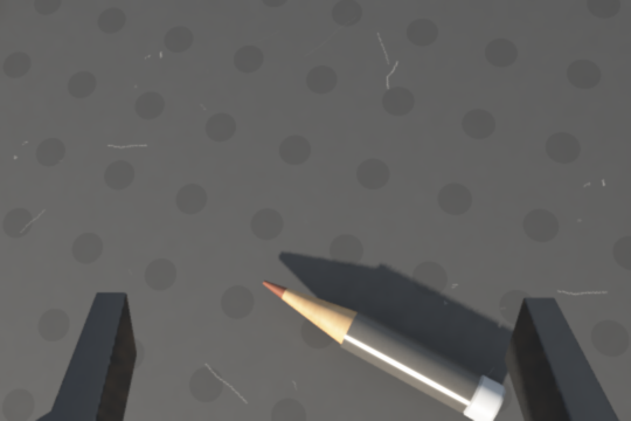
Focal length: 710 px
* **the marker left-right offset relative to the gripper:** Right by 4 centimetres
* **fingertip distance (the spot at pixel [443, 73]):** 18 centimetres
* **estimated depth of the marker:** 25 centimetres
